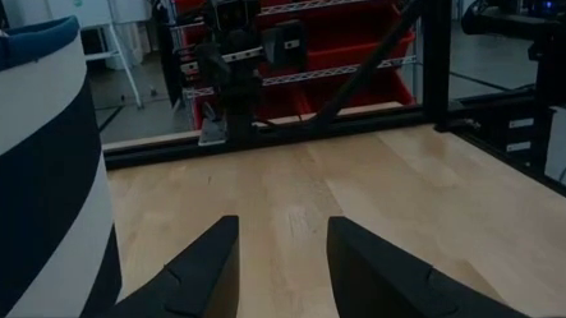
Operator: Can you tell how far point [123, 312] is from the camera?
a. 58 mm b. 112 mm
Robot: a. 58 mm
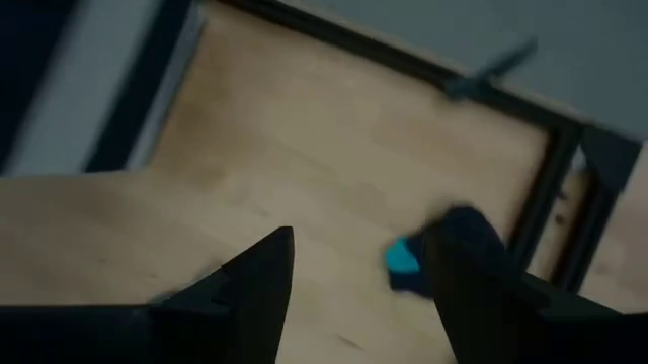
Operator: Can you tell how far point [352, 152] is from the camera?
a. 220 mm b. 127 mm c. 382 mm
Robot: c. 382 mm
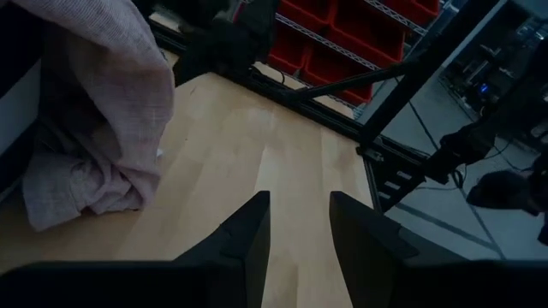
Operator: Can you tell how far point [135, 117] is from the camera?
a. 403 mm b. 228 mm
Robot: b. 228 mm
